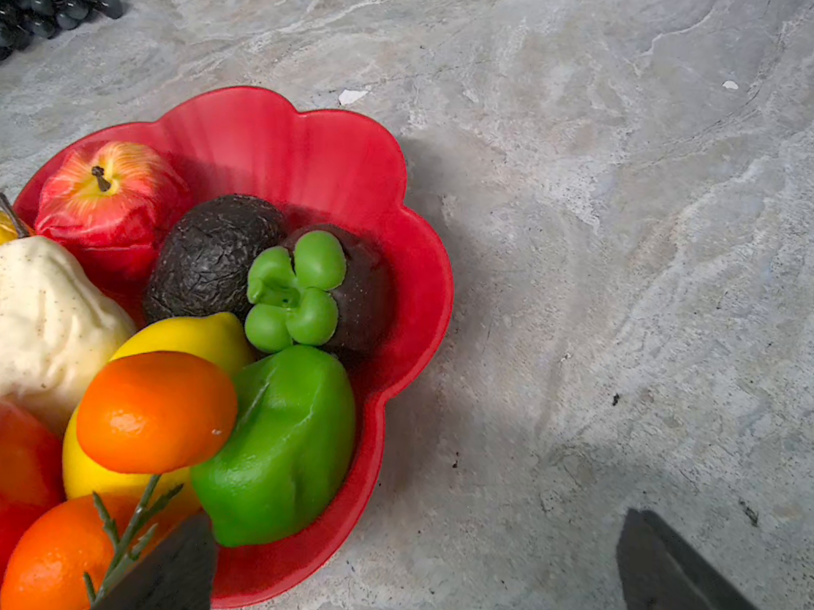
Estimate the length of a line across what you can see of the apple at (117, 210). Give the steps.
True size: about 5.6 cm
Endpoints: (61, 165), (158, 243)
Apparent size = sqrt((158 - 61)^2 + (243 - 165)^2) = 124 px
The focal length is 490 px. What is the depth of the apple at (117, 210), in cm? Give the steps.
Distance = focal length * true size / apparent size = 490 * 5.6 / 124 = 22.1 cm
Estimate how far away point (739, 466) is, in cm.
20.0
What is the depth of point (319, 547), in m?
0.16
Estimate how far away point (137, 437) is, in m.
0.14
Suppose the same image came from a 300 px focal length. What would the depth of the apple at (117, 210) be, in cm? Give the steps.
Distance = focal length * true size / apparent size = 300 * 5.6 / 124 = 13.5 cm
